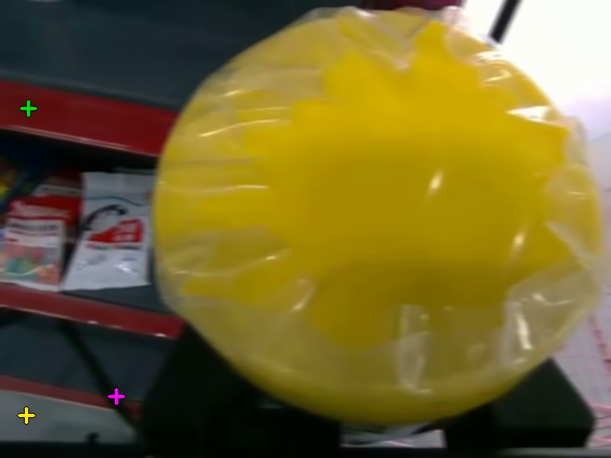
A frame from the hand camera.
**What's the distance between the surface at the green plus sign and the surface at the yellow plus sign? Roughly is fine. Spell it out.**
thirty-eight inches

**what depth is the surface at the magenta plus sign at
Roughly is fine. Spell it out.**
thirty-eight inches

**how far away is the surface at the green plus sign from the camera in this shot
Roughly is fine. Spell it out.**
fourteen inches

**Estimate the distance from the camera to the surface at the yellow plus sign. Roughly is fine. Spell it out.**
thirty-nine inches

